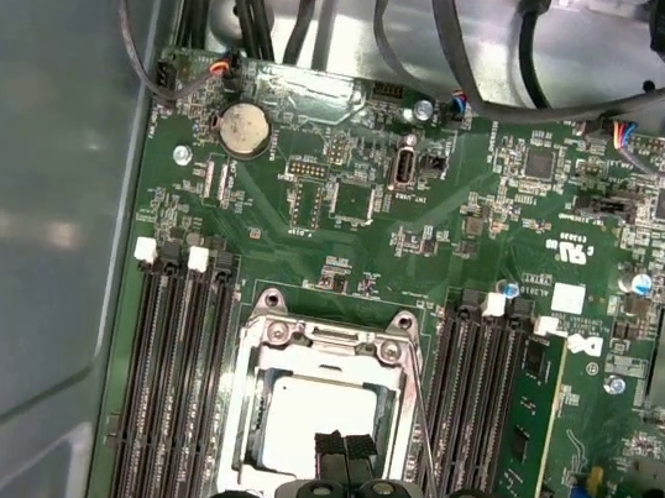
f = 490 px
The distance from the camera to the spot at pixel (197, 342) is 0.196 metres.
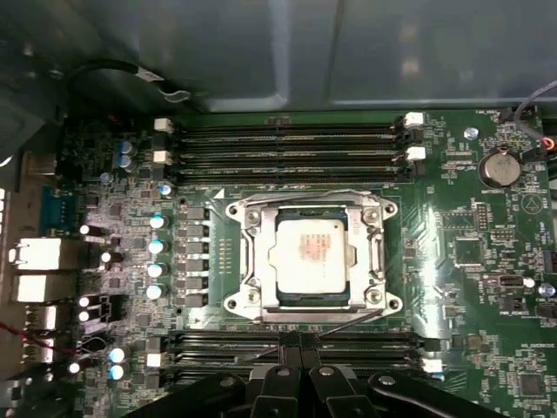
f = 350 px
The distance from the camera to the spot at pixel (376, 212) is 0.201 metres.
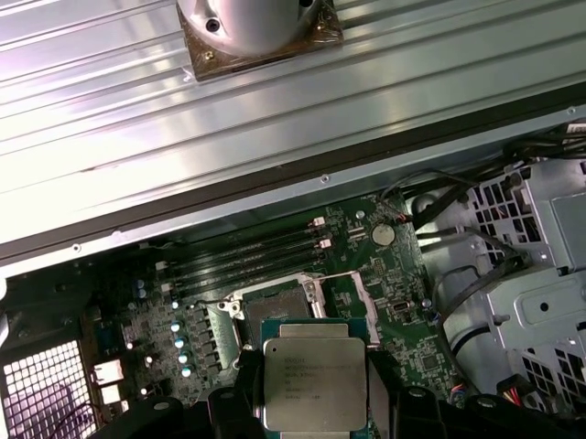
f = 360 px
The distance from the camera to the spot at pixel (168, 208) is 0.193 metres.
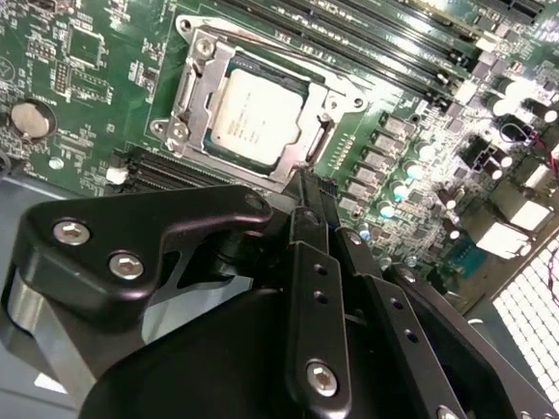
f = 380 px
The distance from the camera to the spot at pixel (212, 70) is 0.189 metres.
